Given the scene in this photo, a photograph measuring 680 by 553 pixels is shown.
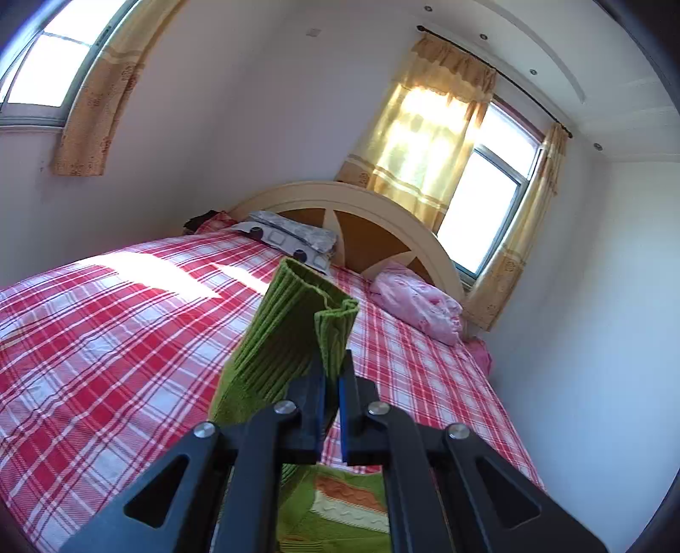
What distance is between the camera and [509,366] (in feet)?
6.132

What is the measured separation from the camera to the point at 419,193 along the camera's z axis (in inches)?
62.96

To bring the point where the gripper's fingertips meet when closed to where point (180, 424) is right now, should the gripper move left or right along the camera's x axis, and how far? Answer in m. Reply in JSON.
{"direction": "left", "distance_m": 0.222}

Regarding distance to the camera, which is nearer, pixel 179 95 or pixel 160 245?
pixel 160 245

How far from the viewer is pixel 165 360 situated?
385 millimetres

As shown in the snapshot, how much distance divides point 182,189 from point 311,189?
38.91 inches

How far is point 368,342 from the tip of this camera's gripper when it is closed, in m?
0.763

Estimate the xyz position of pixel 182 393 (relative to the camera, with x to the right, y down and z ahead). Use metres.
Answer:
(-0.244, 0.168, 0.348)

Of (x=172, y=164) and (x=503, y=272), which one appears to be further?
(x=503, y=272)

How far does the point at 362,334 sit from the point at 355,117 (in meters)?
1.465

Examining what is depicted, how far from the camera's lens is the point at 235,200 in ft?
5.607

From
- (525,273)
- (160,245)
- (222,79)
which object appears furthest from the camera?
(525,273)

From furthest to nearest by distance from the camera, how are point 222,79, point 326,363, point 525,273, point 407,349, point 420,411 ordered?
point 525,273, point 222,79, point 407,349, point 420,411, point 326,363

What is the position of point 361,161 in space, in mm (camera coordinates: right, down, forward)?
(192, -844, 1540)

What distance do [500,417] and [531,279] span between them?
149.6 centimetres

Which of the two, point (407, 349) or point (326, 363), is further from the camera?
point (407, 349)

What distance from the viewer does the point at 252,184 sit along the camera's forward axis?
5.493 feet

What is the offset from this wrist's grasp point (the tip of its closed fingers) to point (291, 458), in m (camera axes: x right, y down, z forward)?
(-0.011, 0.013, -0.068)

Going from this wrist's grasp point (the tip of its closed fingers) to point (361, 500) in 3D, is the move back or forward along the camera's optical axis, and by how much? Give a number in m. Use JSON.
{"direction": "forward", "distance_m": 0.177}

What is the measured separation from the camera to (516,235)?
150.7cm

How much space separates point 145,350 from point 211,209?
1.624 meters

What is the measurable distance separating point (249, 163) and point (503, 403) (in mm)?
2788

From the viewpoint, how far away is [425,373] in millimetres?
850

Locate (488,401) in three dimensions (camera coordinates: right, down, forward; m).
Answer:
(0.645, 0.457, 0.858)

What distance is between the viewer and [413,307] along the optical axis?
1.317 m

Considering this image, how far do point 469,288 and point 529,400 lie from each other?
104.8cm

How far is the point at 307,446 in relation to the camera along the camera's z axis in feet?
0.209
